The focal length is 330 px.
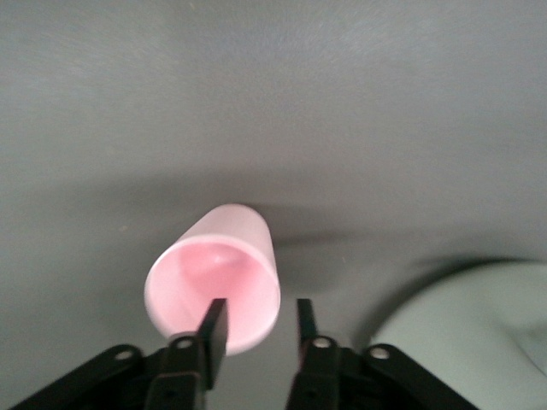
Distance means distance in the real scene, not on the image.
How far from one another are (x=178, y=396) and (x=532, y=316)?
0.202 meters

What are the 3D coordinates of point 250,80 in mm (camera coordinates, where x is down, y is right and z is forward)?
(-87, -17, 227)

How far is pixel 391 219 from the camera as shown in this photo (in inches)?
10.23

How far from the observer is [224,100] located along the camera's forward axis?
9.10 inches

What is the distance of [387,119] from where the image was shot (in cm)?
23.5

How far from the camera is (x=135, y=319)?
11.43 inches

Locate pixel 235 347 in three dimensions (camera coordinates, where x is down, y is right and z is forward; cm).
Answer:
(7.7, -2.2, 18.1)

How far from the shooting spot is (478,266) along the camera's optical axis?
27.3 centimetres

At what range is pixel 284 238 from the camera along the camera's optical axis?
0.265 m

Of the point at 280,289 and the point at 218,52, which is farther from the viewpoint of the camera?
the point at 280,289

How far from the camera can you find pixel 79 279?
0.278m

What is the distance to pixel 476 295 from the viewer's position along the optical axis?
224mm

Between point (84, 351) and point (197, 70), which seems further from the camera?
point (84, 351)

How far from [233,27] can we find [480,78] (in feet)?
0.565

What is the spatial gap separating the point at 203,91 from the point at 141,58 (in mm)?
46

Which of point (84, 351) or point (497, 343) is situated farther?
point (84, 351)

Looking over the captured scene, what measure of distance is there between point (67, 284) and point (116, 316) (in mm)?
49
